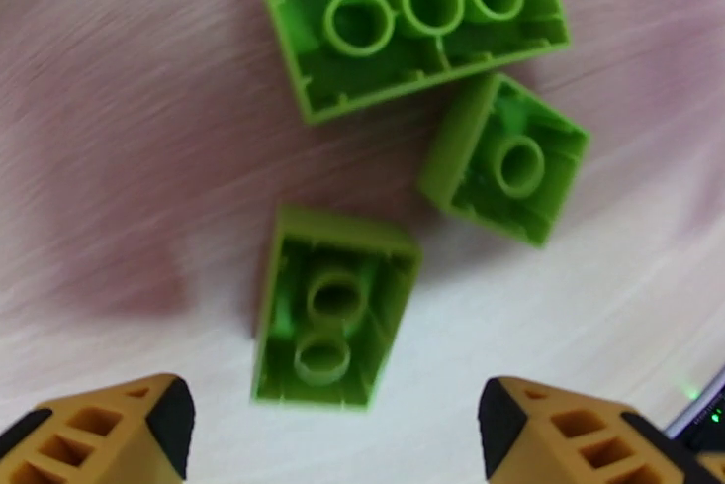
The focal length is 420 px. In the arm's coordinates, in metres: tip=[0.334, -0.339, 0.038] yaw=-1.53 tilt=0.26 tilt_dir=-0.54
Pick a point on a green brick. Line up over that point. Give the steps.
Green brick: at (380, 20)
Going straight down, the gripper lands at: (338, 382)
Error right in the image ≈ 0.007 m
Error up in the image ≈ 0.084 m
Image right, in the arm's axes = (cos(yaw), sin(yaw)) = (cos(-1.53), sin(-1.53)) = (0.041, -0.999)
Image up, in the arm's axes = (-sin(yaw), cos(yaw)) = (0.999, 0.041)
Move = error right * image right + error up * image up = 0.007 * (0.041, -0.999) + 0.084 * (0.999, 0.041) = (0.084, -0.004) m
New position = tip + move = (0.334, -0.339) + (0.084, -0.004) = (0.418, -0.343) m
Distance to move = sqrt(0.084^2 + (-0.004)^2) = 0.084 m
Lined up already (within 0.02 m)? 0.084 >= 0.02, so no
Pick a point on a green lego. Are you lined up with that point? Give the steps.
Green lego: at (506, 155)
Going straight down, the gripper lands at: (338, 382)
Error right in the image ≈ 0.040 m
Error up in the image ≈ 0.055 m
Image right, in the arm's axes = (cos(yaw), sin(yaw)) = (cos(-1.53), sin(-1.53)) = (0.041, -0.999)
Image up, in the arm's axes = (-sin(yaw), cos(yaw)) = (0.999, 0.041)
Move = error right * image right + error up * image up = 0.040 * (0.041, -0.999) + 0.055 * (0.999, 0.041) = (0.057, -0.038) m
New position = tip + move = (0.334, -0.339) + (0.057, -0.038) = (0.391, -0.377) m
Distance to move = sqrt(0.057^2 + (-0.038)^2) = 0.069 m
Lined up (within 0.02 m)? 0.069 >= 0.02, so no
